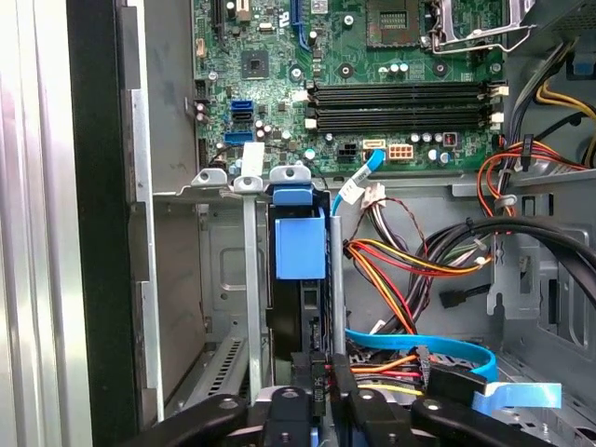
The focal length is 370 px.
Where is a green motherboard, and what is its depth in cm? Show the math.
Location: (313, 78)
Endpoints: (196, 87), (486, 87)
Span in pixels = 486 - 196 = 290 px
Physical span ≈ 22.5 cm
Distance = focal length · physical span / span in pixels = 370 · 22.5 / 290 = 28.7 cm
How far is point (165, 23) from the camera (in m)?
0.240
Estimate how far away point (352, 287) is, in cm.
31.2
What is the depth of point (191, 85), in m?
0.288
